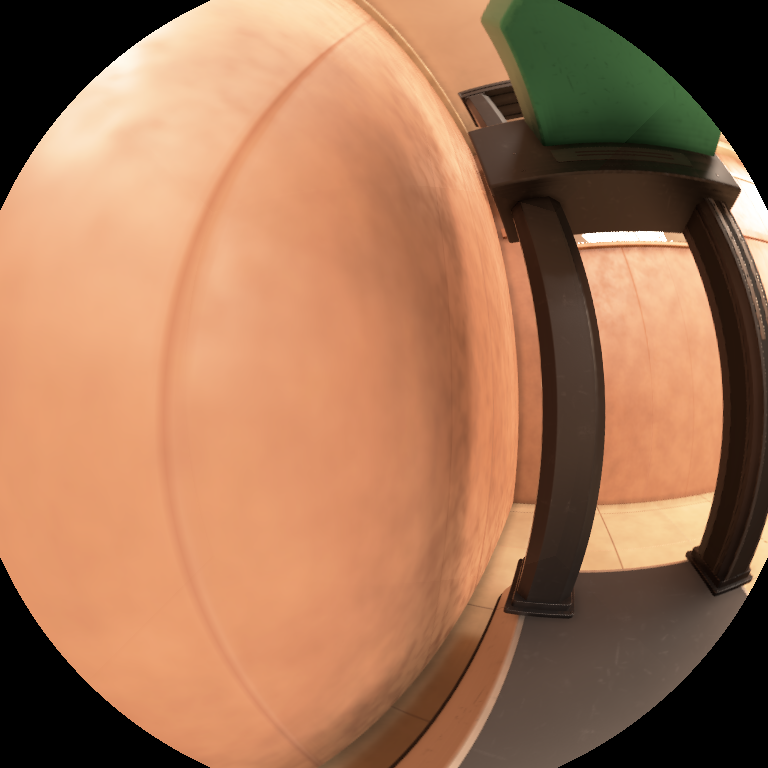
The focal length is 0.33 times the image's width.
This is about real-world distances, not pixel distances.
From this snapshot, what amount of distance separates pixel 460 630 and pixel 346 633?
482 mm

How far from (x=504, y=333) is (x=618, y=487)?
1.036m

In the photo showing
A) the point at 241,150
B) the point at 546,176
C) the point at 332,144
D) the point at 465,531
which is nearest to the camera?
the point at 241,150

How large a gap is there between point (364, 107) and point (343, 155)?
0.514 feet

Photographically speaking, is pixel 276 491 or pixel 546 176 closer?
pixel 276 491

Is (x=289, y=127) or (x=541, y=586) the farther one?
(x=541, y=586)

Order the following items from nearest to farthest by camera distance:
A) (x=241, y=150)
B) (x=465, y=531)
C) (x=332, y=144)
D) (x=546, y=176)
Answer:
(x=241, y=150) < (x=332, y=144) < (x=546, y=176) < (x=465, y=531)

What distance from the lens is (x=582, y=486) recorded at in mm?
202

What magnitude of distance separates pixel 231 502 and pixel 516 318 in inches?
57.14

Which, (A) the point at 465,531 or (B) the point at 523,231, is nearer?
(B) the point at 523,231

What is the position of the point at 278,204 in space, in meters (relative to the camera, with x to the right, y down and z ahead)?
(-0.061, -0.104, 0.113)

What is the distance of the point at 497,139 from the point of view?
232mm

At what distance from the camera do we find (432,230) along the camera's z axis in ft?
1.013

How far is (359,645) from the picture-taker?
142mm

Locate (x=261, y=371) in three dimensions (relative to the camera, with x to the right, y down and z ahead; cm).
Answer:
(-5.8, -0.6, 11.0)

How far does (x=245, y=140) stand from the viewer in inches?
3.34

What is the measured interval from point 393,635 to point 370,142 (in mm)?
556

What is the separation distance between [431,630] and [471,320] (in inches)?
21.78

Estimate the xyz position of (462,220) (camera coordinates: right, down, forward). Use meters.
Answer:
(0.182, -0.380, 0.486)

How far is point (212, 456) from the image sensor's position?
0.285ft

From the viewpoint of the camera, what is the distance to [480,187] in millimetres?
1093

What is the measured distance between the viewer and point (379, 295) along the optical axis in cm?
19.4

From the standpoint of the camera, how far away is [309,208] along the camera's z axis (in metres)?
0.132
